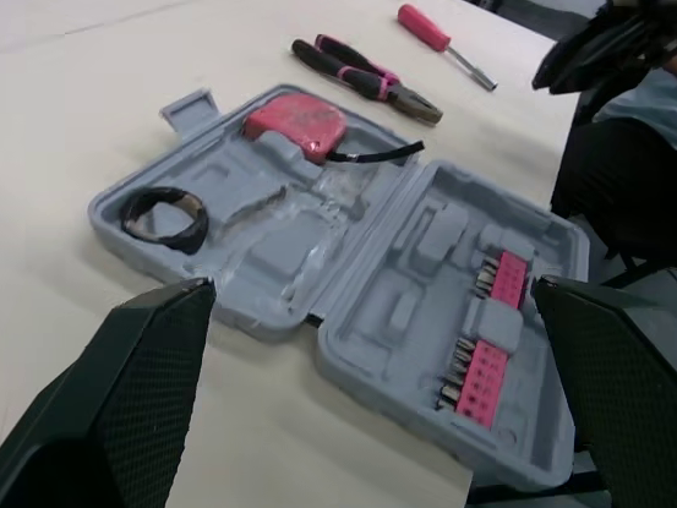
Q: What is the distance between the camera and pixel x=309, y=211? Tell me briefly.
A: Pixel x=309, y=211 sits about 29.3 centimeters away.
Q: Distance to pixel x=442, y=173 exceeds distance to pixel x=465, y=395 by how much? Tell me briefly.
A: Approximately 13.0 centimeters.
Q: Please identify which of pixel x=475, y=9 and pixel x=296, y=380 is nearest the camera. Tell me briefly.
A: Pixel x=296, y=380 is closest.
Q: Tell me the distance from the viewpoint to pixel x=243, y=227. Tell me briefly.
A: That's 26.8 centimeters.
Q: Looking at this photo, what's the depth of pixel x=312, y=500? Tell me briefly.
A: Depth: 18.4 centimeters.
